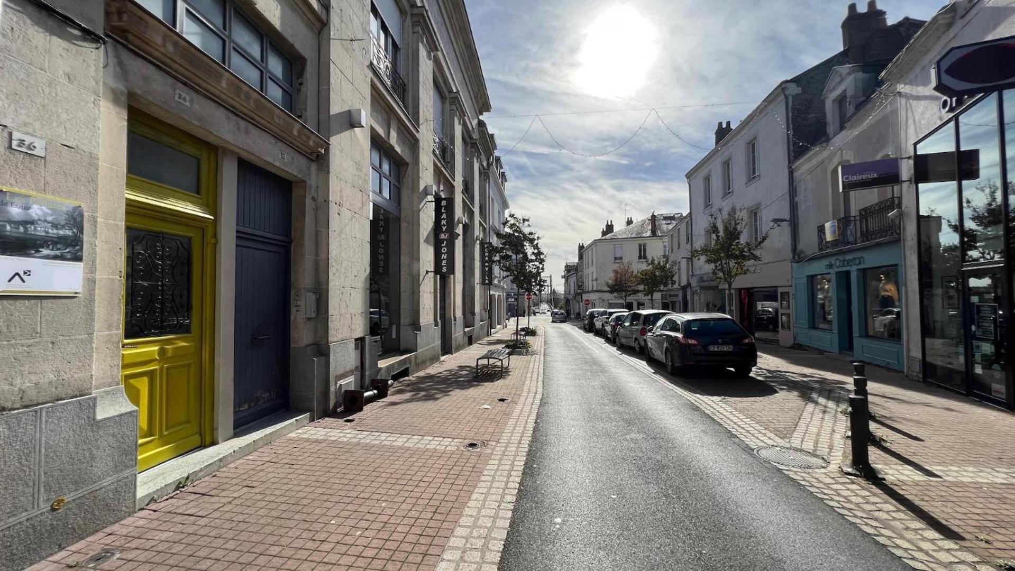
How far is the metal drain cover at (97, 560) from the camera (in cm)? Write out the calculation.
Endpoints: (79, 567), (117, 549)
Actual size: about 26.8 cm
Size in the image = sqrt((117 - 79)^2 + (567 - 549)^2) = 42 px
Focal length: about 470 px
Distance = focal length * actual size / size in the image = 470 * 26.8 / 42 = 299.9 cm
